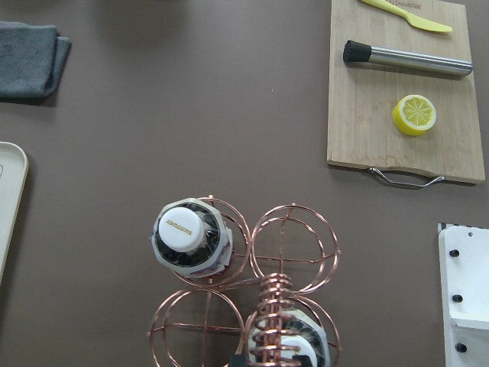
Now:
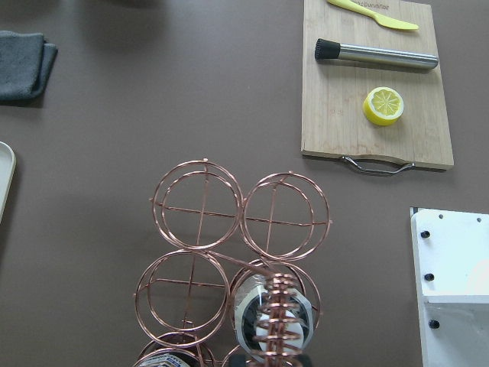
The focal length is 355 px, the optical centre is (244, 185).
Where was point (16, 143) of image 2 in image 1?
[28, 144]
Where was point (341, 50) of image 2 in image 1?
[372, 54]
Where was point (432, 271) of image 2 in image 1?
[461, 292]
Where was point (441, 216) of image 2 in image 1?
[470, 234]
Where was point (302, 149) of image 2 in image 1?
[328, 159]
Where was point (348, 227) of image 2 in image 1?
[374, 243]
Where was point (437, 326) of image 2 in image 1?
[464, 350]
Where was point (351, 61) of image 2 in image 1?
[381, 65]
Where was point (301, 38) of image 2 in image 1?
[328, 38]
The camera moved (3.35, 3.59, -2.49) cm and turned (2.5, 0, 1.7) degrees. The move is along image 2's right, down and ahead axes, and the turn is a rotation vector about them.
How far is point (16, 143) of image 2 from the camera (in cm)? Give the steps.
In image 1: (28, 144)
Lens distortion: small
Corrected for the turn = (28, 144) rotated by (-2.5, 0, -1.7) degrees = (28, 166)
Disparity in y = 166 − 143 = 23 px
Pixels from centre = 166 − 185 = -19 px
Depth = (focal length × move down − pixels from centre × move ahead) / disparity = (355 × 3.59 − (-19) × (-2.49)) / 23 = (1274.45 − 47.31) / 23 = 1227.14 / 23 = 53.4 cm
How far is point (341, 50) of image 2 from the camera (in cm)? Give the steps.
In image 1: (372, 54)
Lens distortion: small
Corrected for the turn = (372, 54) rotated by (-2.5, 0, -1.7) degrees = (366, 68)
Disparity in x = 366 − 341 = 25 px
Pixels from centre = 366 − 244 = 122 px
Depth = (focal length × move right − pixels from centre × move ahead) / disparity = (355 × 3.35 − 122 × (-2.49)) / 25 = (1189.25 − (-303.78)) / 25 = 1493.03 / 25 = 59.7 cm
